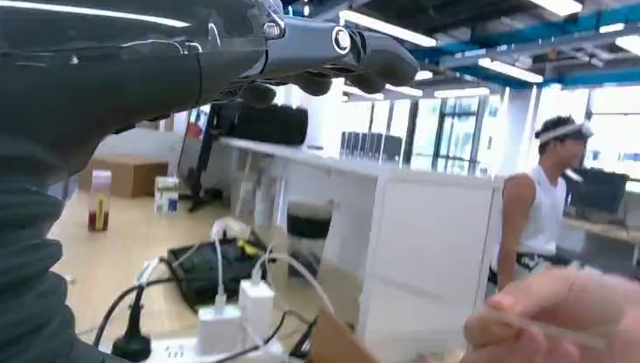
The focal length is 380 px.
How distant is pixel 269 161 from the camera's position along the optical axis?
107.3cm

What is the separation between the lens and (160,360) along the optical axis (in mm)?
371

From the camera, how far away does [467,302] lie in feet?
1.677

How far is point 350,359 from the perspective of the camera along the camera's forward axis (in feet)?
0.784

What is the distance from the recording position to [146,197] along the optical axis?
142.8cm

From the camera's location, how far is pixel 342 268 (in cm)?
76.4

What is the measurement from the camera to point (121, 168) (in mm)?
1295

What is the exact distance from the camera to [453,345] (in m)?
0.502
